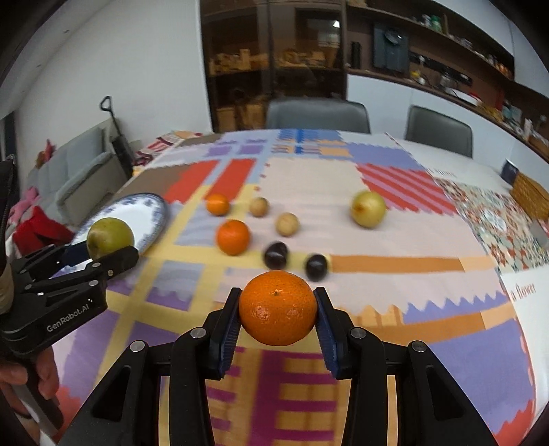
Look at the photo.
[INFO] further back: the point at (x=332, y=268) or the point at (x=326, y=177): the point at (x=326, y=177)
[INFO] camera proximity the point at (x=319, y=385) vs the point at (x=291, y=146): the point at (x=319, y=385)
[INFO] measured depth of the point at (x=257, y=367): 14.8cm
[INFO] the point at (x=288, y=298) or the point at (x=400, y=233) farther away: the point at (x=400, y=233)
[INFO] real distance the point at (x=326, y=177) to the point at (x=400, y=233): 17.2cm
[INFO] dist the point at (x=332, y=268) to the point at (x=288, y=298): 13.9cm
